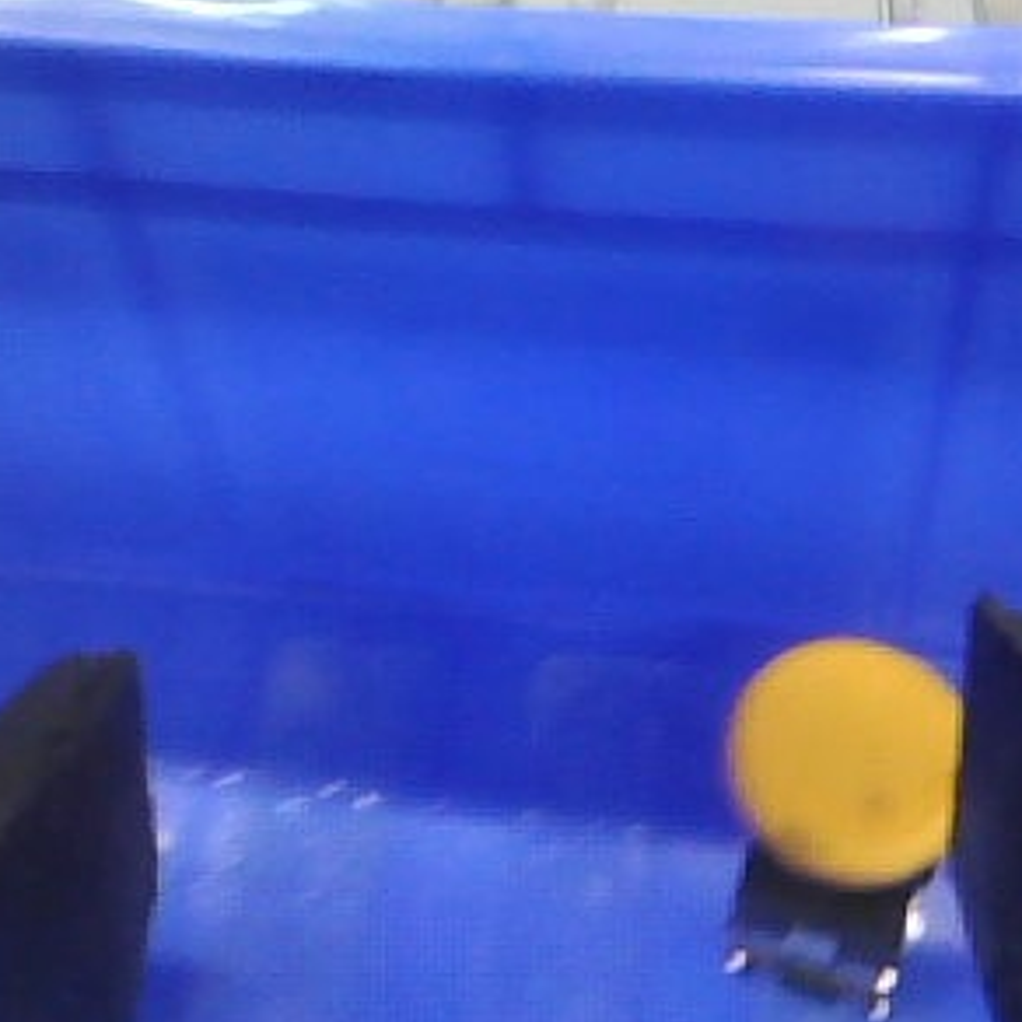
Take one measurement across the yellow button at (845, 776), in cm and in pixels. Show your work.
Physical size ≈ 3.7 cm
Edge pixels: (845, 638), (845, 887)
Size in the image = 887 − 638 = 249 px
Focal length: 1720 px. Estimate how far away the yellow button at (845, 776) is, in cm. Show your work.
Depth = focal length × physical size / size in the image = 1720 × 3.7 / 249 = 25.6 cm
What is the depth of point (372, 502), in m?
0.34
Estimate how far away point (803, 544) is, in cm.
33.0
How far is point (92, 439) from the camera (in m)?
0.34
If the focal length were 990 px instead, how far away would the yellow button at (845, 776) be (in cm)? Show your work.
Depth = focal length × physical size / size in the image = 990 × 3.7 / 249 = 14.7 cm
